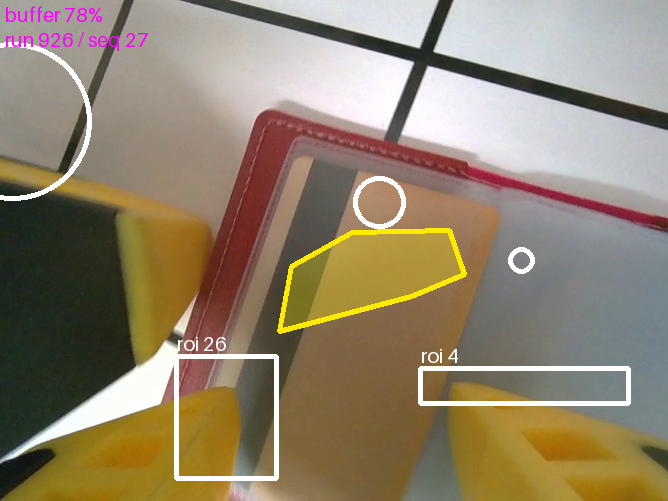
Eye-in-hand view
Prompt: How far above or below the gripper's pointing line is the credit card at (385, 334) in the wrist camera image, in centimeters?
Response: up 1.1 cm

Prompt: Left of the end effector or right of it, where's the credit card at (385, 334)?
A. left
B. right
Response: B

